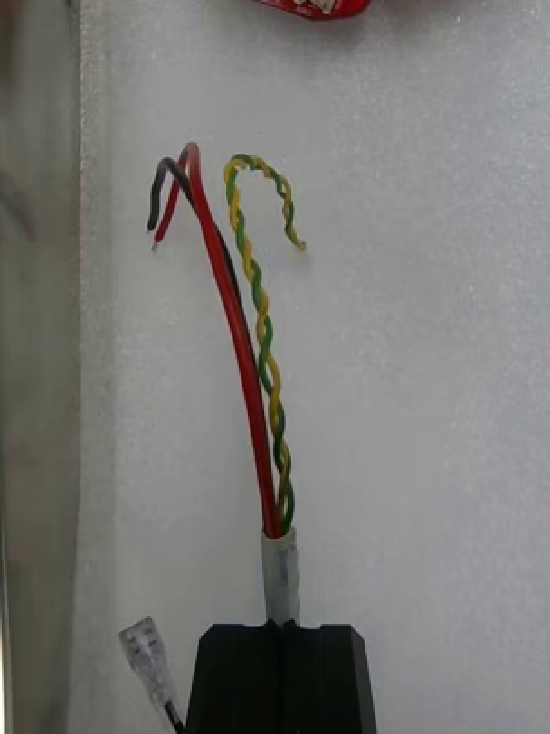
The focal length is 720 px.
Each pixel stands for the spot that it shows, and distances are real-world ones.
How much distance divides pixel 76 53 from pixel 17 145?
0.098ft

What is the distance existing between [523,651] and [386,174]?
0.108 meters

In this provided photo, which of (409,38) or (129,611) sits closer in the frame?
(409,38)

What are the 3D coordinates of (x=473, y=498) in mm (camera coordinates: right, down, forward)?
(43, 28, 158)

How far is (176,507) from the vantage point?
17.3 centimetres

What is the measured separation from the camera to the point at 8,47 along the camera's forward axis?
144mm

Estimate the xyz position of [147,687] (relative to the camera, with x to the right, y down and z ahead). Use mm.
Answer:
(-31, 78, 181)

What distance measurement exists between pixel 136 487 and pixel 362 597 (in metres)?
0.058

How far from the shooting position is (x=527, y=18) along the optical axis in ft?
0.456

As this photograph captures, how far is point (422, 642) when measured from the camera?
0.542ft

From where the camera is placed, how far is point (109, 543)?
178 mm

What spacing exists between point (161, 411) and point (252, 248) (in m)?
0.044

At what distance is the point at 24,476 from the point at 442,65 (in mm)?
127

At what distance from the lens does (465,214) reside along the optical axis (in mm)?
148

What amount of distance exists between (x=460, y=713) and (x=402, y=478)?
0.055m

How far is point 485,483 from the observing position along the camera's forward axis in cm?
15.7

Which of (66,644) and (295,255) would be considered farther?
(66,644)

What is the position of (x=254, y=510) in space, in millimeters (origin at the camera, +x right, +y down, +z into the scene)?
(-5, 33, 169)

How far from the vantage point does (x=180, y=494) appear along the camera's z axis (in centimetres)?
17.2

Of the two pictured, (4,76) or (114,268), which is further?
(114,268)

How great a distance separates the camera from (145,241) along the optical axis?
0.165m
